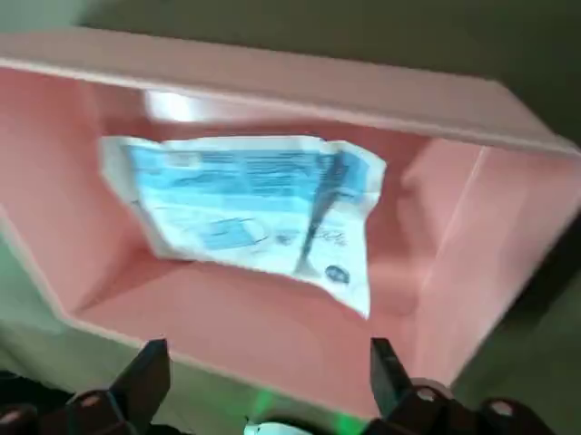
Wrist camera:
(1) What translation, sideways and vertical only, points the jaws at the pink box @ 481,194? (Unit: cm) Roughly is fine. Reply in plain English.
Solution: Jog 12 cm to the right and 6 cm up.
(2) Estimate how much forward motion is left before the fingertips draw even with the pink box @ 481,194. (Unit: cm) Roughly is fine. Reply in plain English.
Solution: Looks like 6 cm.
